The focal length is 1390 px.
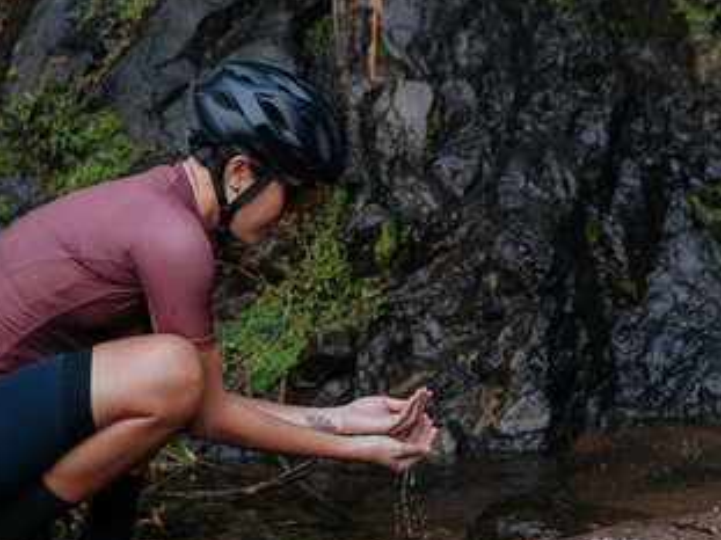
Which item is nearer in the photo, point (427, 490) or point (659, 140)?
point (427, 490)

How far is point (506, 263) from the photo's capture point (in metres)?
5.38

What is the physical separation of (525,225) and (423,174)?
49 cm

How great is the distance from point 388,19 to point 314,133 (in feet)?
8.47

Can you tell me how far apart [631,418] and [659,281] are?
2.03ft

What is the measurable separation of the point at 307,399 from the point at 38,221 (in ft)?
7.16

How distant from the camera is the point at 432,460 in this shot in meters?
5.09

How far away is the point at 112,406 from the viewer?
3.32m

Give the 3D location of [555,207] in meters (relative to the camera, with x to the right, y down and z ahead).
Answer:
(0.78, -0.25, 5.51)

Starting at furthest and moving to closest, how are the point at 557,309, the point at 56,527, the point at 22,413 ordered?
the point at 557,309 > the point at 56,527 > the point at 22,413

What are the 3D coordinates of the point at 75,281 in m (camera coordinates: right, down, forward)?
(-0.67, 0.02, 3.36)

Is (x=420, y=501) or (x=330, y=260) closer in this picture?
(x=420, y=501)

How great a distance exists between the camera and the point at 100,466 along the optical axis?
11.2 feet

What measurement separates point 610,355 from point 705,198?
810 millimetres

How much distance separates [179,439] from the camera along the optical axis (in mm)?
5284

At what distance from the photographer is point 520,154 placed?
5.61 m

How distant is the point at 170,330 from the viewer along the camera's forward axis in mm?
3265

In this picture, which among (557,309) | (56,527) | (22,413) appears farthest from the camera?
(557,309)

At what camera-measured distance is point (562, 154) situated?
5620 millimetres

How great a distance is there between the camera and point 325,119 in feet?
11.2

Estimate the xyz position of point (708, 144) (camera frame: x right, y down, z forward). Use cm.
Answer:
(146, -52, 572)

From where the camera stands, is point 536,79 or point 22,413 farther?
point 536,79

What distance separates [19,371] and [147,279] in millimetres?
398
